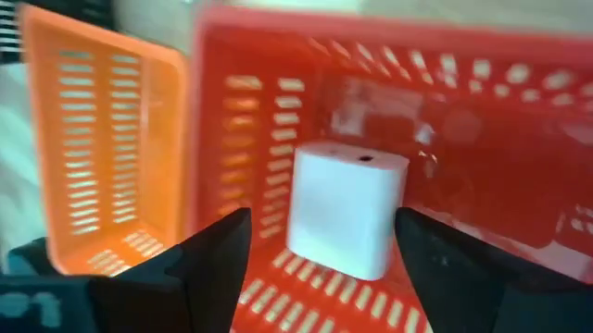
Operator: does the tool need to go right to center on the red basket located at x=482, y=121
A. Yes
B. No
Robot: A. Yes
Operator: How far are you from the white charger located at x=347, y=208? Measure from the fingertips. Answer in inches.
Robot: 0.5 in
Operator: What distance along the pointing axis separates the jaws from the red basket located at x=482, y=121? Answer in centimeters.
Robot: 1.0 cm
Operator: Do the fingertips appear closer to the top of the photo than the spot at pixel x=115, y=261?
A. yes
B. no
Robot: A. yes
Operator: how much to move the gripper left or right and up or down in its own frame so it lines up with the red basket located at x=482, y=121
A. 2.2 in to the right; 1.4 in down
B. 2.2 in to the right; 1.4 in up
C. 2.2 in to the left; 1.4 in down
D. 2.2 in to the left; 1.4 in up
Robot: B. 2.2 in to the right; 1.4 in up
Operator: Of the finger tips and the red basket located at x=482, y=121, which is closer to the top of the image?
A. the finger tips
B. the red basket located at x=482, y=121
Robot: B. the red basket located at x=482, y=121
